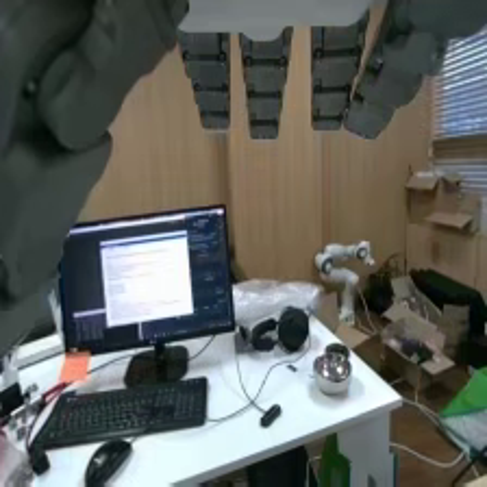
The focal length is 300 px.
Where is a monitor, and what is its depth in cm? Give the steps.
Position in the image: (155, 281)
Edges: (61, 305), (232, 290)
Size in pixels = √((232 - 61)² + (305 - 290)²) = 172 px
Real size ≈ 55.2 cm
Depth = focal length · real size / size in pixels = 300 · 55.2 / 172 = 96.3 cm
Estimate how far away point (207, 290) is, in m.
1.006
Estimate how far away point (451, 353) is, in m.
2.156
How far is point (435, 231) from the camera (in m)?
2.987
